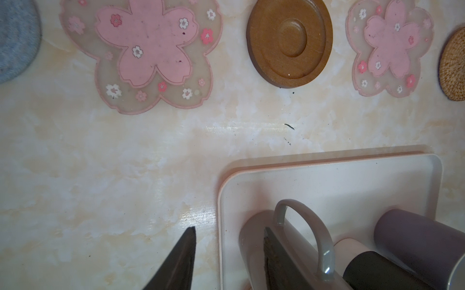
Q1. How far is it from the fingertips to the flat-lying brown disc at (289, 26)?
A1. 219 mm.

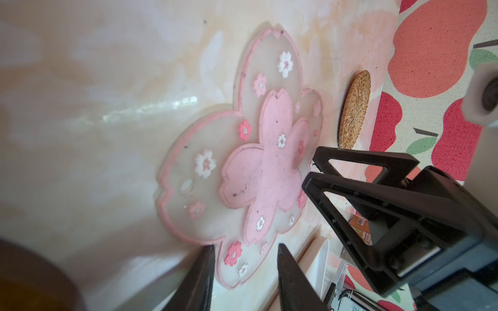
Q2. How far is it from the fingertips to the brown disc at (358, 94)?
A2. 232 mm.

